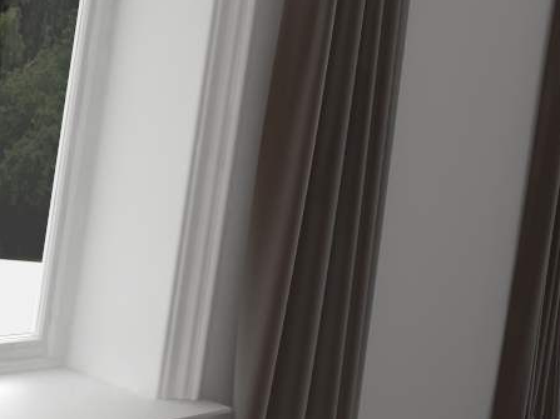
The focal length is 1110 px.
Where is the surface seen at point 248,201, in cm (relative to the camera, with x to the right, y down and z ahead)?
(-7, -2, 245)

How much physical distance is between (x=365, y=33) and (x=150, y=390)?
90cm

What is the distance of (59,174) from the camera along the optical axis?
2.48m

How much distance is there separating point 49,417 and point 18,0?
2.77 ft

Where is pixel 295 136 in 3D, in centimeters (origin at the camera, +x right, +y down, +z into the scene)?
(3, -15, 233)

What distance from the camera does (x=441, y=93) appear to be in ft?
9.95

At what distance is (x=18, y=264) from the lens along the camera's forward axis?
244cm

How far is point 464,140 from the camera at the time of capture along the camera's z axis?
3.18 m

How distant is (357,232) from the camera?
249 centimetres

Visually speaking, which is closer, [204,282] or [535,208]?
[204,282]

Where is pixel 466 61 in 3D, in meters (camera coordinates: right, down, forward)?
(0.53, -0.42, 3.12)

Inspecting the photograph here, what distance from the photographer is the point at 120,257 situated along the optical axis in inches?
96.3

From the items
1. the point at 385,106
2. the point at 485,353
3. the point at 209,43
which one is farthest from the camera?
the point at 485,353

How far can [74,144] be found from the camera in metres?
2.48

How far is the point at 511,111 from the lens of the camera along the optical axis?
3.39 m

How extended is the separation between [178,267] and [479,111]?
1.24m

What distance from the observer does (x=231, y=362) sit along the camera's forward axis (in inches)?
98.2

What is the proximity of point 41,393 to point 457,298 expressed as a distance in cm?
142

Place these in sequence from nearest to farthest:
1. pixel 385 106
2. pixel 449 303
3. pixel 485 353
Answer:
1. pixel 385 106
2. pixel 449 303
3. pixel 485 353

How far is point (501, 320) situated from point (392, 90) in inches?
48.9

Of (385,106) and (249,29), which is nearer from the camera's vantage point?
(249,29)

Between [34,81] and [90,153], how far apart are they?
0.21 m
